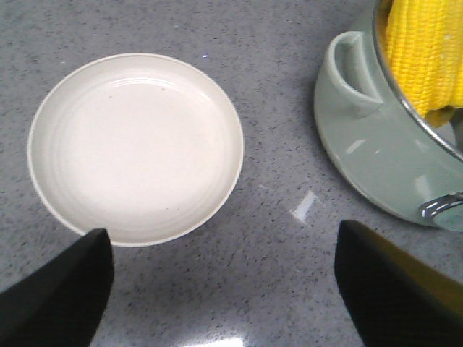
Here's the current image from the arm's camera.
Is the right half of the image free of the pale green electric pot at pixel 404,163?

no

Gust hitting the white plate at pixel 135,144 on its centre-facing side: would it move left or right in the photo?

left

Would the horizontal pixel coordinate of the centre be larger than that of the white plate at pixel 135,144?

yes

